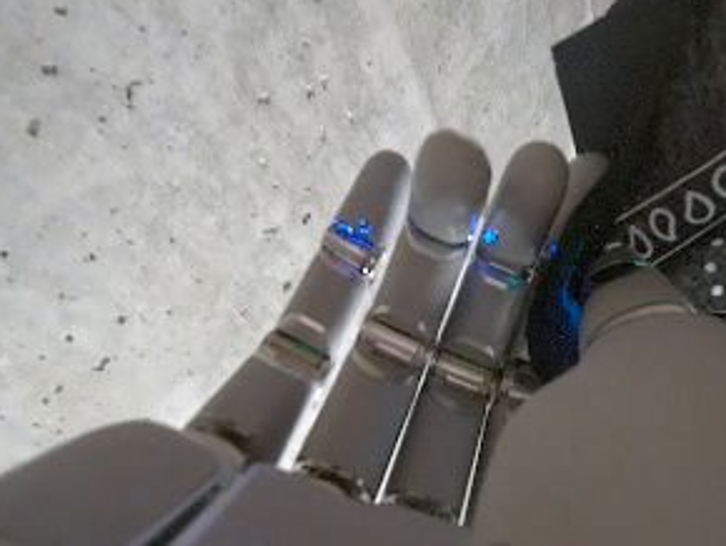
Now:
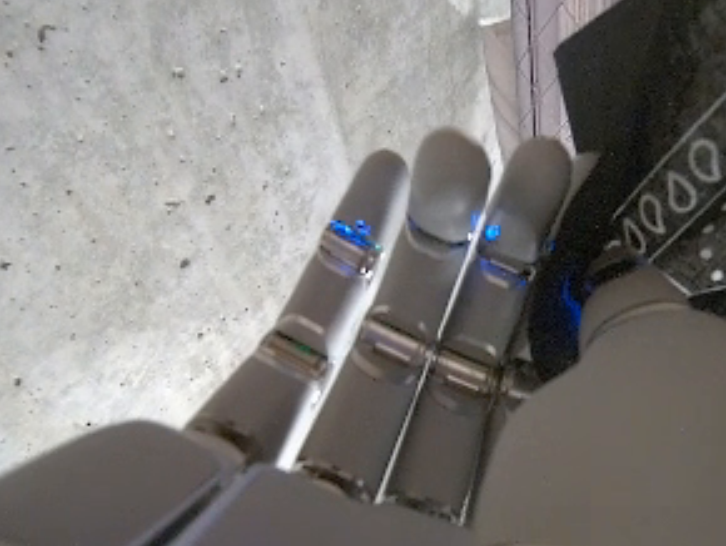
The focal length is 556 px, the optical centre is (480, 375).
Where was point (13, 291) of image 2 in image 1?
[132, 341]
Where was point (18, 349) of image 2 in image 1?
[143, 391]
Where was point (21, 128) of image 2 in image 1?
[121, 189]
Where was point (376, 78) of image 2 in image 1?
[470, 54]
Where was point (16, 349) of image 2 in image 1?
[141, 392]
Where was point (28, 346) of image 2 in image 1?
[151, 388]
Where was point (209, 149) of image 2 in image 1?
[301, 169]
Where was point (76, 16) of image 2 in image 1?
[158, 65]
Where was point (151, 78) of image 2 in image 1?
[238, 111]
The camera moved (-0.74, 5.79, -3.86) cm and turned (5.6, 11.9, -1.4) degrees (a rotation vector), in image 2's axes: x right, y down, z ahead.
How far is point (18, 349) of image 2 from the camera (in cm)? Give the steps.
Same point in image 1: (143, 391)
Lens distortion: small
Corrected for the turn = (143, 391) rotated by (-5.6, -11.9, 1.4) degrees = (-45, 442)
Disparity in y = 442 - 349 = 93 px
Pixels from centre = 442 - 375 = 67 px
Depth = (focal length * move down - pixels from centre * move ahead) / disparity = (556 * 5.79 - 67 * (-3.86)) / 93 = (3219.24 - (-258.62)) / 93 = 3477.86 / 93 = 37.4 cm
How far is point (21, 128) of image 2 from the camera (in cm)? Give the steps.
Same point in image 1: (121, 189)
Lens distortion: small, but non-square pixels can throw off triangulation
Depth by eye ≈ 34.0 cm
